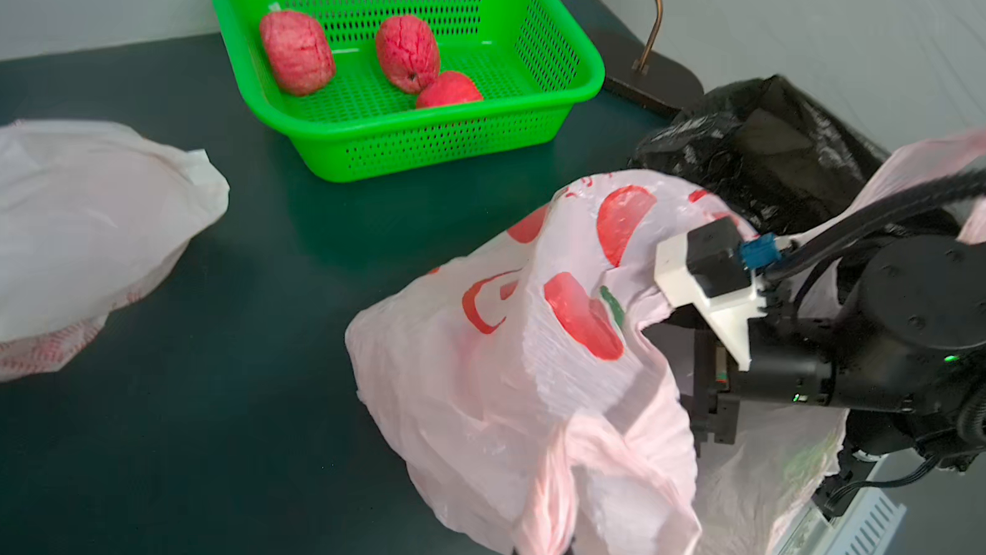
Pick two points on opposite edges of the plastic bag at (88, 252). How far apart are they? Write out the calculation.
Real size ≈ 15.3 cm
Endpoints: (88, 122), (88, 343)
Size in the image = 343 − 122 = 221 px
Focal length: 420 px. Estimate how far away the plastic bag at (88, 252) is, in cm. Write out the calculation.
Depth = focal length × real size ÷ size in the image = 420 × 15.3 ÷ 221 = 29.1 cm
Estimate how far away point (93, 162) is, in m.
0.279
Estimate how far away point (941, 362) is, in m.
0.205
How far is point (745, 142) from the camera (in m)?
0.444
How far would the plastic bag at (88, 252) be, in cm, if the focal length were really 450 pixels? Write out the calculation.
Depth = focal length × real size ÷ size in the image = 450 × 15.3 ÷ 221 = 31.2 cm
